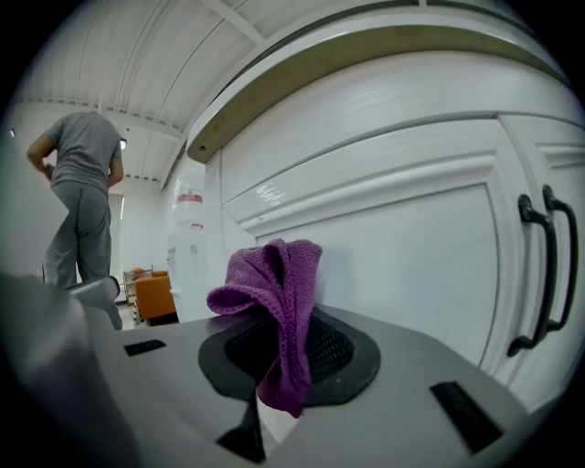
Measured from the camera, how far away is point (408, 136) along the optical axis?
0.06 meters

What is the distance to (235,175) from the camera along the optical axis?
14.4cm

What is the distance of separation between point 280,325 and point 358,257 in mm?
68

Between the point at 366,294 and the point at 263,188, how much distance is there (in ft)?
0.39

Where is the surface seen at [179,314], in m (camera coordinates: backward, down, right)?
(-0.746, 0.580, -0.839)

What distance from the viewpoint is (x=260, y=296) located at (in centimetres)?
8.1

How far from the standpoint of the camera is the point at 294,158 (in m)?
0.10

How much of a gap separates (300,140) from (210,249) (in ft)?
0.55

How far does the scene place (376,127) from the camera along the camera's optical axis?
0.241 ft

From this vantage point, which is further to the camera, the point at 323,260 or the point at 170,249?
the point at 170,249

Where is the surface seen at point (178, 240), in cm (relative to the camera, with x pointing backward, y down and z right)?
(-72.7, 3.6, -74.1)

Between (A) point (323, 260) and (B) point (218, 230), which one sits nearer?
(A) point (323, 260)

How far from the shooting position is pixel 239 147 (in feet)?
0.47

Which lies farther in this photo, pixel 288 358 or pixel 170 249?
pixel 170 249

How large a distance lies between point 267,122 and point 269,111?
1.6cm

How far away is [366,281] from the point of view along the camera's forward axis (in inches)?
3.27

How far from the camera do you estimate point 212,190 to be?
17.0 centimetres
